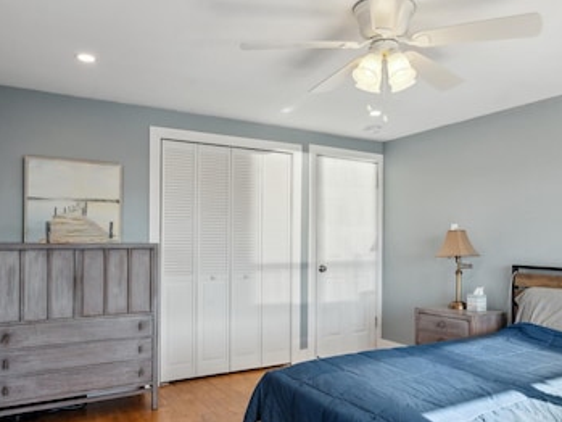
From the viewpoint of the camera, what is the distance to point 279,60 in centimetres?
311

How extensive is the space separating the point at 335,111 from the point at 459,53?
5.01 feet

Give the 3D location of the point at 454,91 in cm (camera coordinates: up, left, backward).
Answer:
(89, -131, -359)

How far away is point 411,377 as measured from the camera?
7.70ft

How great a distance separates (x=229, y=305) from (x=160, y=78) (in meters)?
2.14

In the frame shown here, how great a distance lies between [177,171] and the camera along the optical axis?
443 centimetres

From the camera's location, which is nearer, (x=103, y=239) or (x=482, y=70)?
(x=482, y=70)

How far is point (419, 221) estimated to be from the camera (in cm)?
498

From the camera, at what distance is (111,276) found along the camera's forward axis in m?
3.65

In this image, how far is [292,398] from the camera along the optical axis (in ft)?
7.83

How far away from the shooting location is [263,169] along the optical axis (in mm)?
4825

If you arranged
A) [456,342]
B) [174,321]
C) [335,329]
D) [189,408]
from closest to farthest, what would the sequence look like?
[456,342], [189,408], [174,321], [335,329]

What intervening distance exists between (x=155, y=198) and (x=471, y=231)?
113 inches

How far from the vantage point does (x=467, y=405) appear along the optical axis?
193cm

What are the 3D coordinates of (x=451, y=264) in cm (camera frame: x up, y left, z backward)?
(-53, -166, -454)

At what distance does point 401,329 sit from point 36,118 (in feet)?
13.0

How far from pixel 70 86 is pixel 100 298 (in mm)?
1594

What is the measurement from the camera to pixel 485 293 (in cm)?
417

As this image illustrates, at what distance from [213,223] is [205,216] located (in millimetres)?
97

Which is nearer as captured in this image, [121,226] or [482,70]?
[482,70]

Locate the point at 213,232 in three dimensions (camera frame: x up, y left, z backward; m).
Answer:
(-0.21, 0.61, -4.55)

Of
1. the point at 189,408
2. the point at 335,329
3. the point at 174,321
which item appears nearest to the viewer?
the point at 189,408

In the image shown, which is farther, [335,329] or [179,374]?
[335,329]
